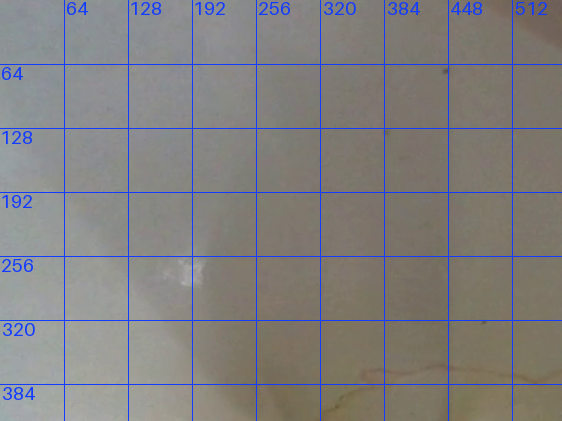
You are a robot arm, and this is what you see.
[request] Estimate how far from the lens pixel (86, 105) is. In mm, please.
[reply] Measured from the camera, pixel (86, 105) is 71 mm away.
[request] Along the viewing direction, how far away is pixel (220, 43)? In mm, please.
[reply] The photo places pixel (220, 43) at a depth of 64 mm.
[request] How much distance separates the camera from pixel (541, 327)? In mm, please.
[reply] The camera's distance to pixel (541, 327) comes out to 70 mm.
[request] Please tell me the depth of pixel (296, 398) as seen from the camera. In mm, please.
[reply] The estimated depth of pixel (296, 398) from the camera is 84 mm.
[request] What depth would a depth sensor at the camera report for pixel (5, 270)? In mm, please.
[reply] Pixel (5, 270) has a depth from the camera of 85 mm.
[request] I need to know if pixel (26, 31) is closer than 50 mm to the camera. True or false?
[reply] False
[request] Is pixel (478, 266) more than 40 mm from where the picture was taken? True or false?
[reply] True
